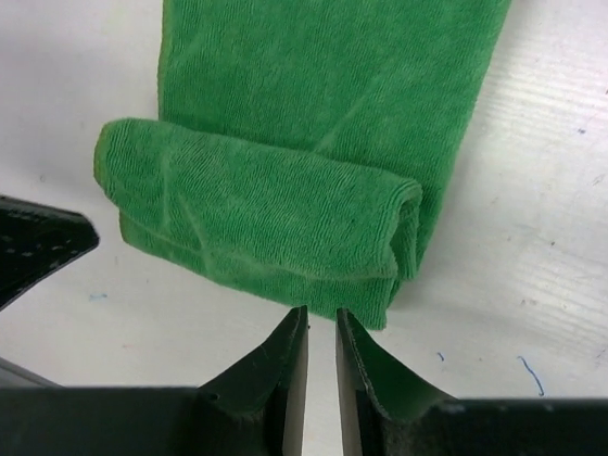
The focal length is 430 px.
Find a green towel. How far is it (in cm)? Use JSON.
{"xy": [288, 178], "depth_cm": 17.8}
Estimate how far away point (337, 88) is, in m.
0.184
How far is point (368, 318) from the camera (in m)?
0.201
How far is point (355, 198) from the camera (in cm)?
16.8
